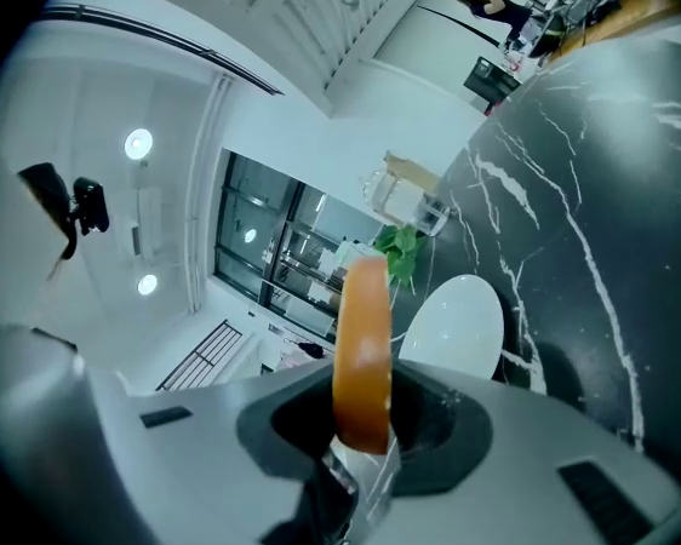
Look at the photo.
(1) Does the photo show a plate? Reply YES or NO.
Solution: YES.
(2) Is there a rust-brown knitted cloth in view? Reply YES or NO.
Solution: NO.
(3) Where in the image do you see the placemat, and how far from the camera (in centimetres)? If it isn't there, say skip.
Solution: skip
